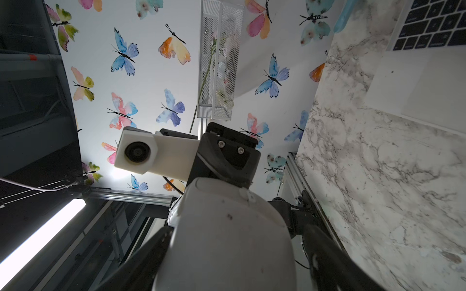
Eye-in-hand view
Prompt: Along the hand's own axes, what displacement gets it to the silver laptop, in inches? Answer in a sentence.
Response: The move is 10.7 inches right, 2.1 inches up and 7.6 inches forward.

